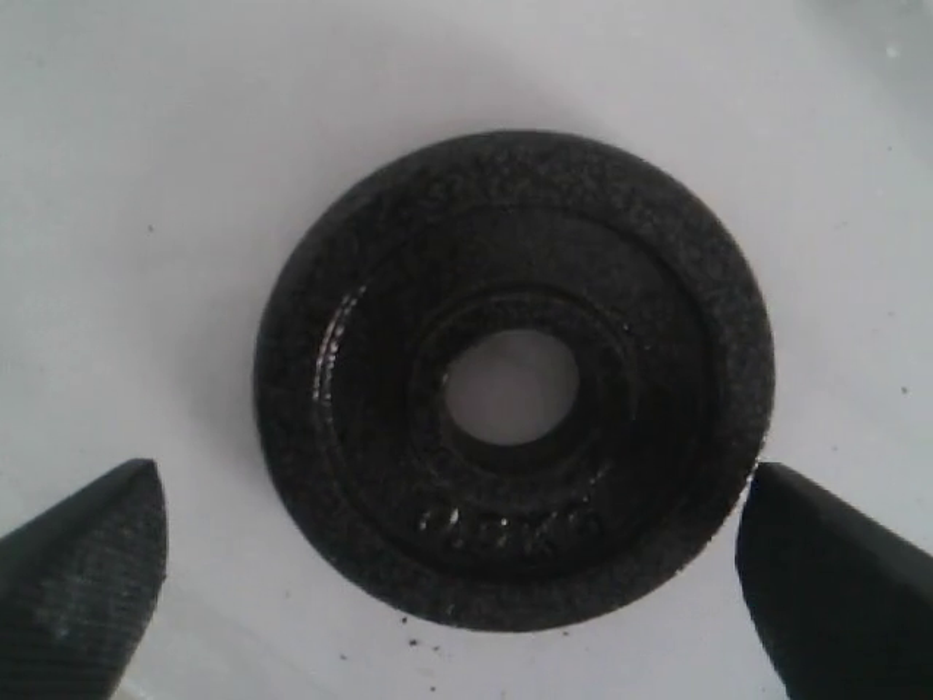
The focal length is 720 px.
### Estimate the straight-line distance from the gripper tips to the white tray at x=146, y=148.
0.081 m

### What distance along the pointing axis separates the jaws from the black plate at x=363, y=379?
0.007 m

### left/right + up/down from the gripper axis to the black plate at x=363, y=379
left: 0.016 m / up: 0.021 m

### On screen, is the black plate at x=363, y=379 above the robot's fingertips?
yes

